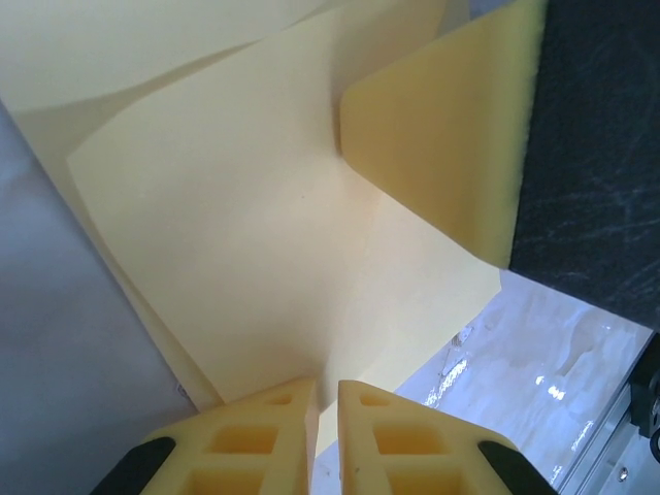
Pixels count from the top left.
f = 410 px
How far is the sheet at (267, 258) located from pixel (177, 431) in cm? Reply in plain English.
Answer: It's about 3.4cm.
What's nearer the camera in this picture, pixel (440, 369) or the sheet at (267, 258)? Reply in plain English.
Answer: It's the sheet at (267, 258).
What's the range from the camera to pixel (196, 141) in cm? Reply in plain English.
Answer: The depth is 6.7cm.
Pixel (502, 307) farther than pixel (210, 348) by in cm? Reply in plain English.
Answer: Around 6.0cm, I think.
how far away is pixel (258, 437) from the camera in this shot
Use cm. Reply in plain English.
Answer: 7.1cm from the camera.
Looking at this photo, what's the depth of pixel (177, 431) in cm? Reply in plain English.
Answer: Estimated at 6.6cm.
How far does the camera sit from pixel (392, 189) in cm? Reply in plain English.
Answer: Estimated at 7.1cm.
